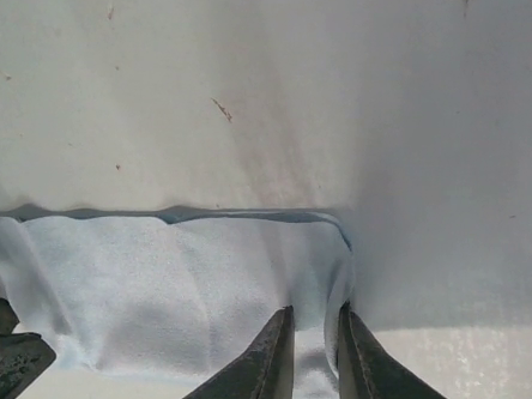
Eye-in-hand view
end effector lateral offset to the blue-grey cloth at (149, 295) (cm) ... left by 5
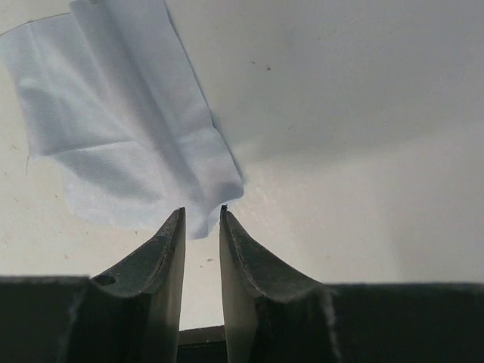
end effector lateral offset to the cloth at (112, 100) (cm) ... left by 5
